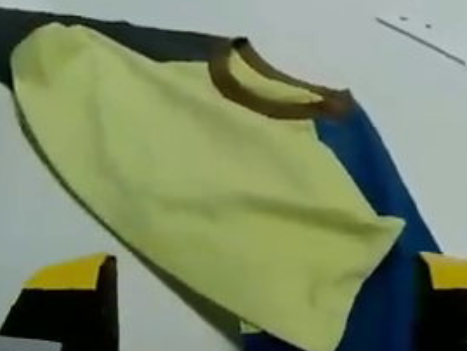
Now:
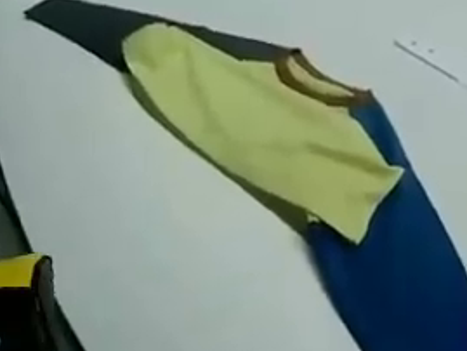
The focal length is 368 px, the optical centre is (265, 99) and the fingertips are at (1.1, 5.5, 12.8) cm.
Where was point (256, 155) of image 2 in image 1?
[162, 214]
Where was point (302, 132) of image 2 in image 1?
[240, 175]
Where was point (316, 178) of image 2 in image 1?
[259, 255]
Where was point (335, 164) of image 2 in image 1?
[291, 226]
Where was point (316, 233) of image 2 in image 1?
[257, 347]
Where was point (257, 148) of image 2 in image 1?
[168, 204]
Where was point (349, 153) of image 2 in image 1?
[314, 208]
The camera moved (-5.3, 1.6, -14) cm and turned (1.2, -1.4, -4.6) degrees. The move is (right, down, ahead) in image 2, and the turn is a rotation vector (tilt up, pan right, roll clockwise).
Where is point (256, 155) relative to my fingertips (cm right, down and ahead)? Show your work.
Match in image 1: (162, 214)
Lens distortion: noticeable, but triangulation still works here
Corrected for the turn = (162, 214) rotated by (-1.2, 1.4, 4.6) degrees = (162, 213)
Disparity in x = 162 - 256 = -94 px
Pixels from centre = 162 - 265 = -103 px
Depth = (focal length * move right - pixels from centre * move ahead) / disparity = (368 * (-5.3) - (-103) * (-14)) / (-94) = (-1950.4 - 1442) / (-94) = -3392.4 / (-94) = 36.1 cm
Right of the camera = (x - centre x) * depth / focal length = (256 - 265) * 36.1 / 368 = -0.9 cm
Down from the camera = (y - centre y) * depth / focal length = (155 - 99) * 36.1 / 368 = 5.5 cm
Offset = (right, down, depth) - fingertips = (-0.9, 5.5, 36.1) - (1.1, 5.5, 12.8) = (-2.0, 0.0, 23.3) cm
Is that point where the fingertips would close? no
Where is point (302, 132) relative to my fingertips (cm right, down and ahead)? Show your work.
Match in image 1: (240, 175)
Lens distortion: small
Corrected for the turn = (240, 175) rotated by (-1.2, 1.4, 4.6) degrees = (243, 181)
Disparity in x = 243 - 302 = -59 px
Pixels from centre = 243 - 265 = -22 px
Depth = (focal length * move right - pixels from centre * move ahead) / disparity = (368 * (-5.3) - (-22) * (-14)) / (-59) = (-1950.4 - 308) / (-59) = -2258.4 / (-59) = 38.3 cm
Right of the camera = (x - centre x) * depth / focal length = (302 - 265) * 38.3 / 368 = 3.9 cm
Down from the camera = (y - centre y) * depth / focal length = (132 - 99) * 38.3 / 368 = 3.4 cm
Offset = (right, down, depth) - fingertips = (3.9, 3.4, 38.3) - (1.1, 5.5, 12.8) = (2.8, -2.1, 25.5) cm
Is that point where the fingertips would close? no
